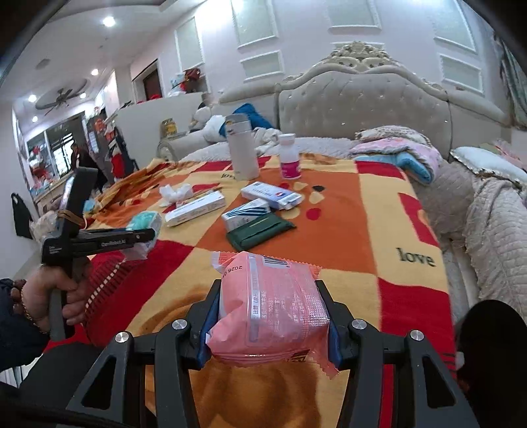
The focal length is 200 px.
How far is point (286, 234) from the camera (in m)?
0.288
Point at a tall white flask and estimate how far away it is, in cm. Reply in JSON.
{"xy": [242, 148], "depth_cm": 46.0}
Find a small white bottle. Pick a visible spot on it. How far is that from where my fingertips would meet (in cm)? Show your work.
Where the fingertips would meet: at (266, 290), depth ≈ 12.9 cm
Small white bottle: at (290, 158), depth ≈ 43.8 cm
Forward = object depth - fingertip depth = 43.8 - 12.9 = 30.9 cm
Right of the fingertips ≈ 5.7 cm
Down from the fingertips ≈ -20.9 cm
Distance = sqrt(forward^2 + right^2 + down^2) = sqrt(30.9^2 + 5.7^2 + (-20.9)^2) = 37.7 cm
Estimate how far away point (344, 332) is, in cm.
7.1
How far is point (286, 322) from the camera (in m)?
0.081
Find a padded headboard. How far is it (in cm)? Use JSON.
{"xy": [362, 99], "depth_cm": 111.9}
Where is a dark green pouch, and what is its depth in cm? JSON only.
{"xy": [260, 230], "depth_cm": 28.7}
